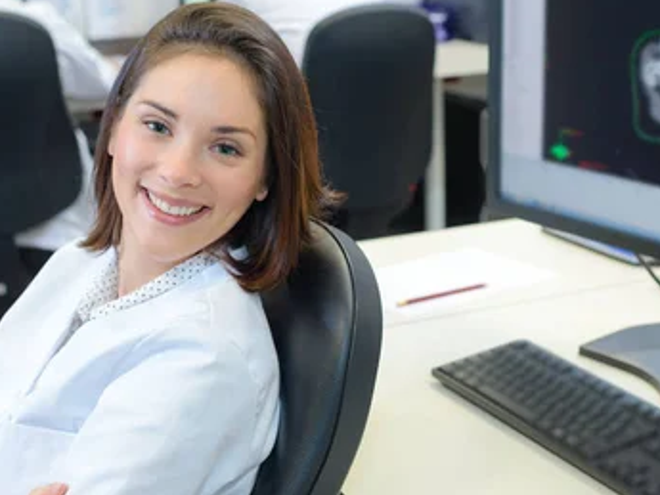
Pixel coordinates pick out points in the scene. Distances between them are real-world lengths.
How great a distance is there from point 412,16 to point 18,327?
163 cm

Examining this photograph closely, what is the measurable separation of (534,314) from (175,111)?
0.60m

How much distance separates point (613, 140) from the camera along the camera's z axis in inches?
49.8

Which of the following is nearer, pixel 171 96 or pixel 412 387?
pixel 171 96

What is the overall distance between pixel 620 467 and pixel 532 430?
4.2 inches

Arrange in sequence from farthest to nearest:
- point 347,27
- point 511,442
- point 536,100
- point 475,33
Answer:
point 475,33 > point 347,27 > point 536,100 > point 511,442

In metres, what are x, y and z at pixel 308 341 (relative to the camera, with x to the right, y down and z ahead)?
(-0.02, 0.08, 0.96)

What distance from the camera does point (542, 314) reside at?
141cm

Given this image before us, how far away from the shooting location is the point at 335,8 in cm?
304

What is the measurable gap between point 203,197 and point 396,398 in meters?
0.34

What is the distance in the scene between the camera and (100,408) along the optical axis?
92 cm

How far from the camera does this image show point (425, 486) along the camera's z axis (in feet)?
3.37

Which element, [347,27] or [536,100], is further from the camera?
[347,27]

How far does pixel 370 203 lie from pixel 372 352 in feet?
6.13

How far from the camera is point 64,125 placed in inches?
102

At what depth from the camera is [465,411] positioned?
3.84ft

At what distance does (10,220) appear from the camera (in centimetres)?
257

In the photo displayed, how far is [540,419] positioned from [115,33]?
9.28ft

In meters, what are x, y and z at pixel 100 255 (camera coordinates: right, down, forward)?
(-0.24, 0.01, 1.19)

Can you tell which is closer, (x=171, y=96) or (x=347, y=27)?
(x=171, y=96)

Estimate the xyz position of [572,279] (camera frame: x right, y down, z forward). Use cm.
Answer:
(32, 4, 152)

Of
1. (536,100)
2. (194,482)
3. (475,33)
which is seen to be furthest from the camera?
(475,33)

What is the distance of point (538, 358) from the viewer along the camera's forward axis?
123cm
